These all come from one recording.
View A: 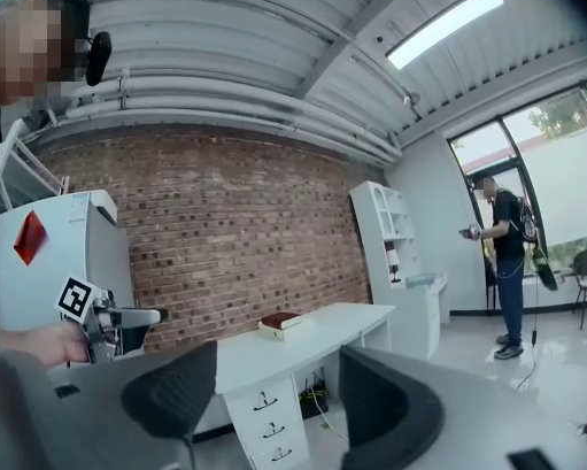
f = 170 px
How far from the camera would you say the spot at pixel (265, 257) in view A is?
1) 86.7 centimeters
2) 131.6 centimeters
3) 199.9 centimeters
2) 131.6 centimeters
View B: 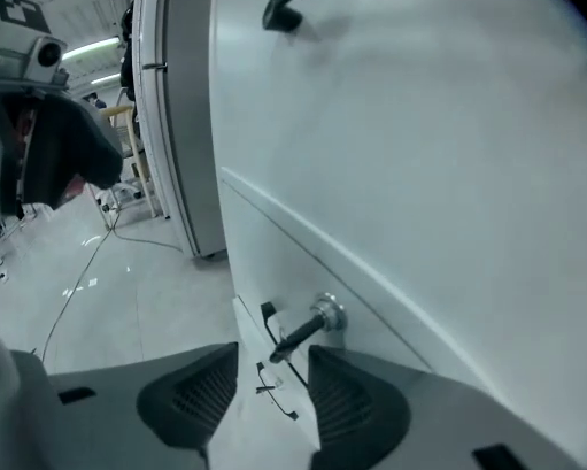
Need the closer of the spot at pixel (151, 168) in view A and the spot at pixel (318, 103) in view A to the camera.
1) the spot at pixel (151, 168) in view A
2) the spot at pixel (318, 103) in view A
1) the spot at pixel (151, 168) in view A
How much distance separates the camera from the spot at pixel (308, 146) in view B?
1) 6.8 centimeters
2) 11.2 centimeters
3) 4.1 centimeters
1) 6.8 centimeters
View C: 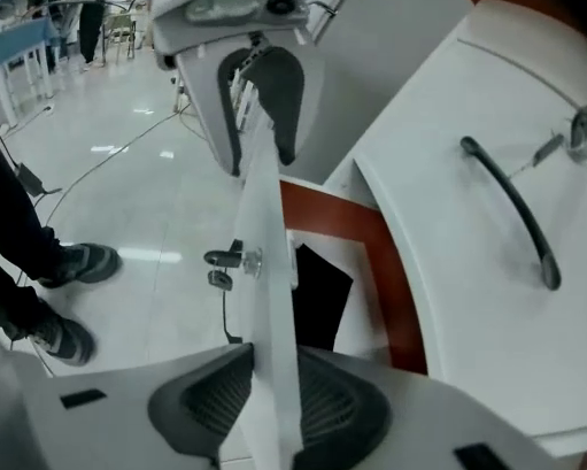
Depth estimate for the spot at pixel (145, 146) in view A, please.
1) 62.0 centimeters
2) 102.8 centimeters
2) 102.8 centimeters
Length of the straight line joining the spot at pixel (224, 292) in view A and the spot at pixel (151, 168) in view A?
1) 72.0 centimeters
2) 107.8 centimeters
2) 107.8 centimeters
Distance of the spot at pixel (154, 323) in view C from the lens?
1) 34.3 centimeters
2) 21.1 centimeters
1) 34.3 centimeters
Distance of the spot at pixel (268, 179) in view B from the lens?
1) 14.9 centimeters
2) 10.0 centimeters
2) 10.0 centimeters
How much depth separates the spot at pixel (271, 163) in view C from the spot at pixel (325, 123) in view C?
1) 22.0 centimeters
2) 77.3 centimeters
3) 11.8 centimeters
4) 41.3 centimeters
4) 41.3 centimeters
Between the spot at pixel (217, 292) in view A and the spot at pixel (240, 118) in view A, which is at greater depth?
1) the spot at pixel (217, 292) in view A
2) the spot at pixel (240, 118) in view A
2) the spot at pixel (240, 118) in view A
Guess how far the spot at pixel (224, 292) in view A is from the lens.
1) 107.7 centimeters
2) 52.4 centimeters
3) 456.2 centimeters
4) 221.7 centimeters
1) 107.7 centimeters
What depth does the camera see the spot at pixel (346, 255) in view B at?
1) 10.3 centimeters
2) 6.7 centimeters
2) 6.7 centimeters
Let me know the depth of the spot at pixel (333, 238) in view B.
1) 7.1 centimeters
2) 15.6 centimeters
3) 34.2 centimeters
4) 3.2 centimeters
1) 7.1 centimeters
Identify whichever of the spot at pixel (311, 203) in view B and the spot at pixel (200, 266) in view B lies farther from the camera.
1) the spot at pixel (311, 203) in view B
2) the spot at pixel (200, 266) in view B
2) the spot at pixel (200, 266) in view B
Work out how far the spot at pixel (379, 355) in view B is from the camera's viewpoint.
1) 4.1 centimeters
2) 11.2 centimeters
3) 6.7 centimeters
3) 6.7 centimeters
